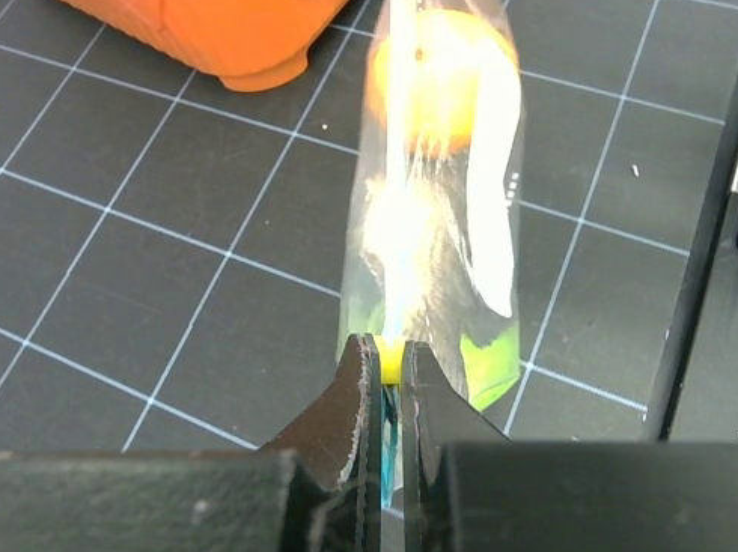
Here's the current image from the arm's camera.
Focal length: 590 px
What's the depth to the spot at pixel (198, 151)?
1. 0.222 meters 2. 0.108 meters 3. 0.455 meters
3
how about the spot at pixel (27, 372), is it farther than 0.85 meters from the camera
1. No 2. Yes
1
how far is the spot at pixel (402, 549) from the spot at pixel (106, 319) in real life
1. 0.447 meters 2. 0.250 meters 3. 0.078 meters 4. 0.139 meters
2
